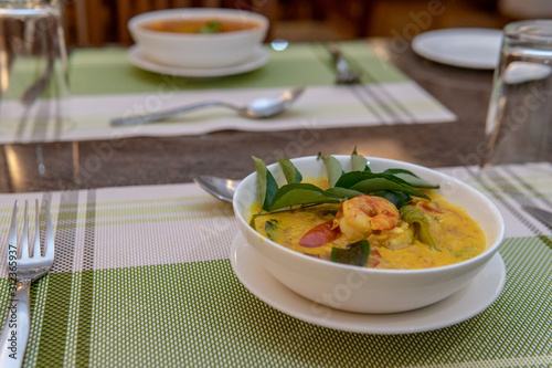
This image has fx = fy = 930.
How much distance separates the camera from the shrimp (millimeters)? 565 mm.
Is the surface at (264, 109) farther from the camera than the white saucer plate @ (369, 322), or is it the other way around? The surface at (264, 109).
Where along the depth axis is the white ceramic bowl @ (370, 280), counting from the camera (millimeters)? 526 mm.
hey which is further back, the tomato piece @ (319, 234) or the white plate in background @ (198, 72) The white plate in background.
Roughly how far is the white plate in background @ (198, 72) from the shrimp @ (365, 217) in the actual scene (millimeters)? 492 mm.
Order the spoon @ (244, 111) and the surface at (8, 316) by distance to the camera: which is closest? The surface at (8, 316).
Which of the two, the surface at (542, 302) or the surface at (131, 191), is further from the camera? The surface at (131, 191).
